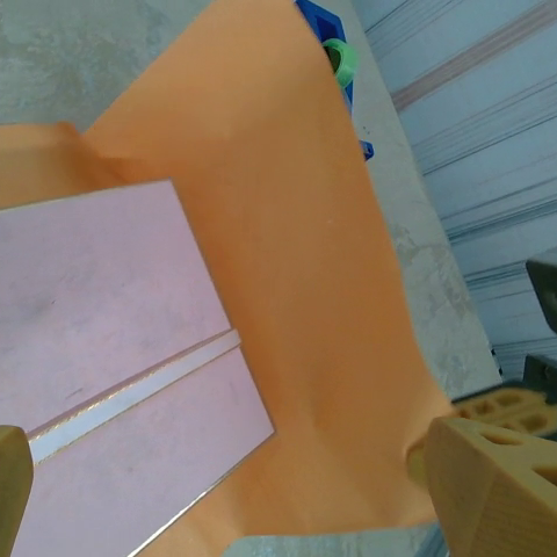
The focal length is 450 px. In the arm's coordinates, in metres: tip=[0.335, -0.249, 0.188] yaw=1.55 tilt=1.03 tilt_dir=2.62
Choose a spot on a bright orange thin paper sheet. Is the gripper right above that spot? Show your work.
Bright orange thin paper sheet: at (238, 115)
Spot straight below the gripper: (53, 447)
Offset right in the picture ≈ 0.050 m
Offset up in the picture ≈ 0.150 m
Picture right, in the arm's axes = (cos(yaw), sin(yaw)) = (cos(1.55), sin(1.55)) = (0.021, 1.000)
Picture up, in the arm's axes = (-sin(yaw), cos(yaw)) = (-1.000, 0.021)
Move = offset right × picture right + offset up × picture up = 0.050 × (0.021, 1.000) + 0.150 × (-1.000, 0.021) = (-0.149, 0.053) m
New position = tip + move = (0.335, -0.249) + (-0.149, 0.053) = (0.186, -0.196) m
Length of the move = √((-0.149)² + 0.053²) = 0.158 m
Lined up (within 0.02 m)? 0.158 ≥ 0.02, so no
